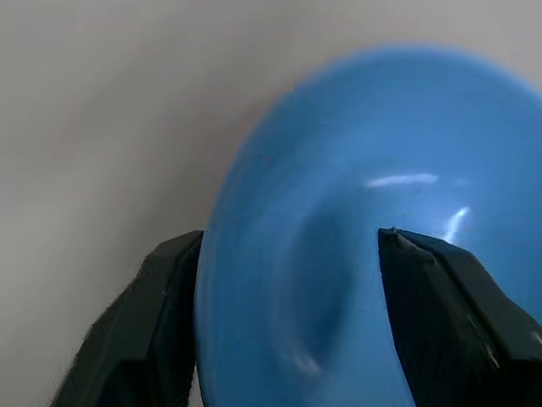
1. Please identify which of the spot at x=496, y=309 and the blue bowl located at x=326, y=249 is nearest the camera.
the spot at x=496, y=309
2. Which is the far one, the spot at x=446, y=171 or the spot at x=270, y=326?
the spot at x=446, y=171
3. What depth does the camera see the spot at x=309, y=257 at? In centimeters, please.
11.6 cm
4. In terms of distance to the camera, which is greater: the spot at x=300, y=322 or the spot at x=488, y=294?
the spot at x=300, y=322
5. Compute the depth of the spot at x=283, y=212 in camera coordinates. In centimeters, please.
10.9 cm
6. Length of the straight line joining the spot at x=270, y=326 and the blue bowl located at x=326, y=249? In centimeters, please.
2.9 cm
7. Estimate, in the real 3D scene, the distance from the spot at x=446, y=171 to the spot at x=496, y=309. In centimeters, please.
7.5 cm
